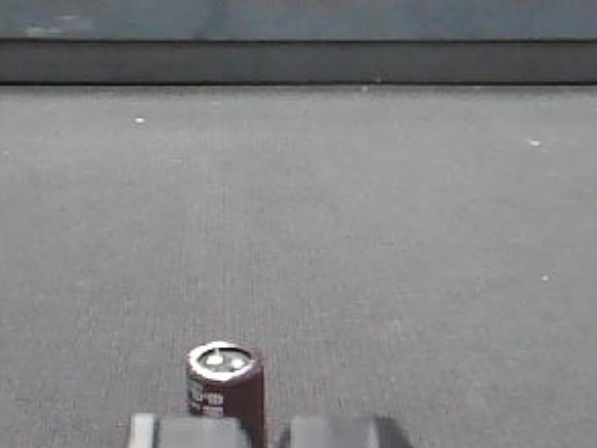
For this image, determine the depth of pixel [516, 354].
[1] 24.4 cm
[2] 90.5 cm
[3] 47.0 cm
3
Give me the range from the camera to pixel [227, 191].
[1] 32.2 cm
[2] 65.9 cm
2
What is the distance between the camera and the cylindrical capacitor at [227, 383]?
[1] 52.1 cm
[2] 36.1 cm
2
Can you tell how far pixel [172, 88] is from the camera?
[1] 160.0 cm
[2] 89.4 cm
2
Depth reading at pixel [573, 350]?
[1] 47.5 cm
[2] 98.5 cm
1
Which is nearer to us in this shot, pixel [154, 107] or pixel [326, 170]?
[1] pixel [154, 107]
[2] pixel [326, 170]
2
